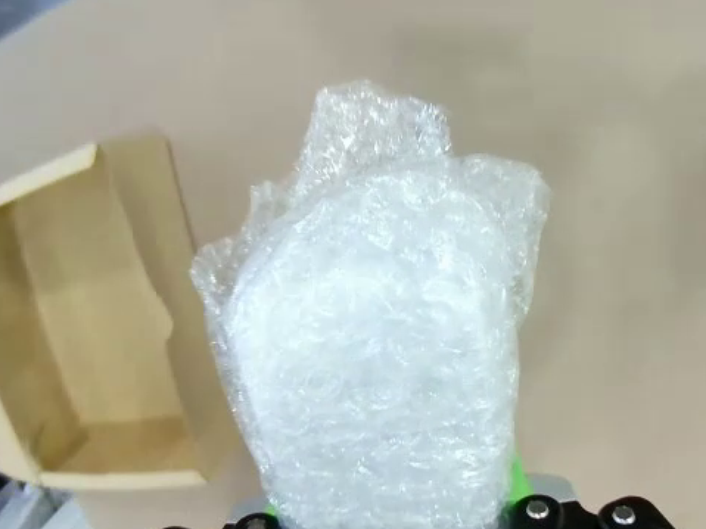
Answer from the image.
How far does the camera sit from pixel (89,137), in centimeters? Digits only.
39.8
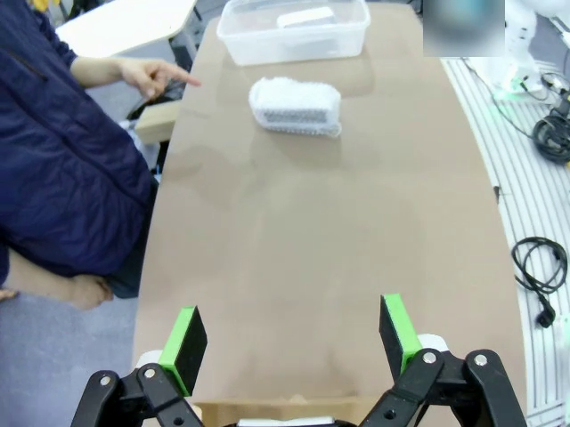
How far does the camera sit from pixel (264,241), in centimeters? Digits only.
49.3
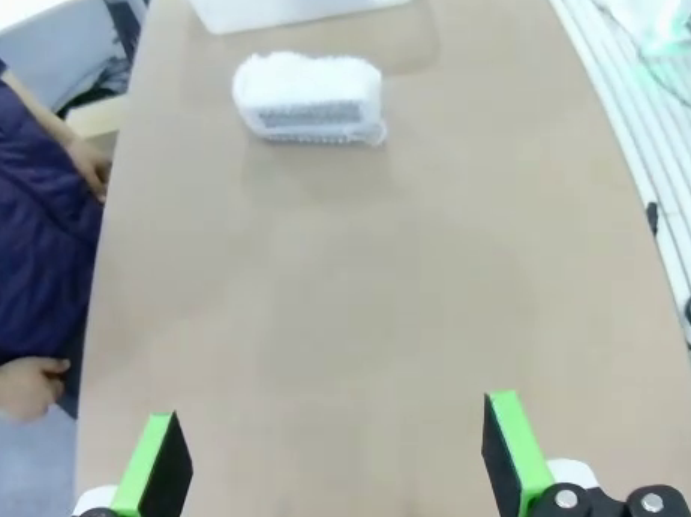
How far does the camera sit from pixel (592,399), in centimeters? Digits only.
43.9
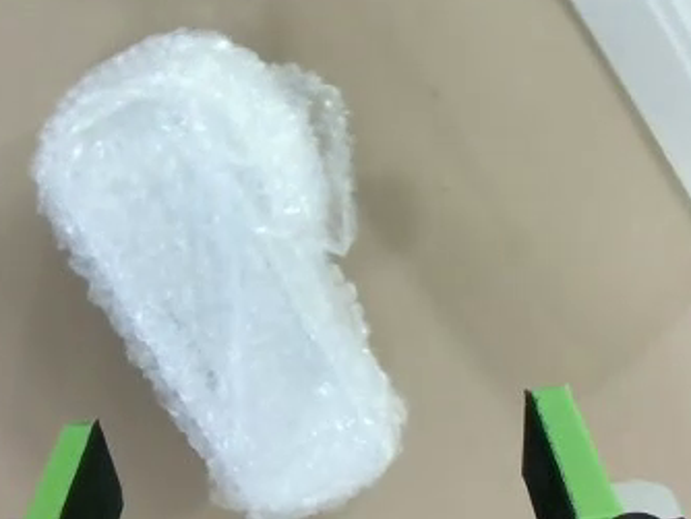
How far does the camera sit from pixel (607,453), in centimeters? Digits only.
35.3
